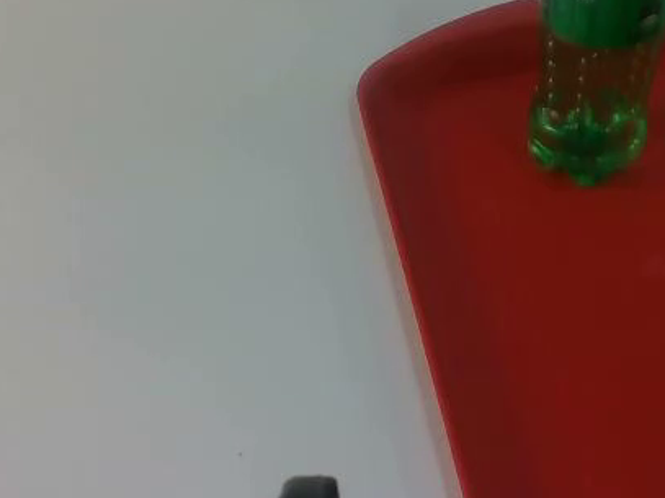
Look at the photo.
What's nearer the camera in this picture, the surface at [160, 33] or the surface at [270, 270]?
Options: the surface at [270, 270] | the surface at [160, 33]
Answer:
the surface at [270, 270]
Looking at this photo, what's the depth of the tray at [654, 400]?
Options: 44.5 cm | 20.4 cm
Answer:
44.5 cm
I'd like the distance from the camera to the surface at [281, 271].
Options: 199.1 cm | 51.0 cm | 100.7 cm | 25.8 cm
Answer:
51.0 cm
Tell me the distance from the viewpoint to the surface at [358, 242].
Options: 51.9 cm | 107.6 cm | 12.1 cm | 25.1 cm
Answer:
51.9 cm
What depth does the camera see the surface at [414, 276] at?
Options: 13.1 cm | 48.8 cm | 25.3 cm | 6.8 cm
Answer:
48.8 cm
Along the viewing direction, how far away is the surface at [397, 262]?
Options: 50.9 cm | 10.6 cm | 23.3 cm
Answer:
50.9 cm
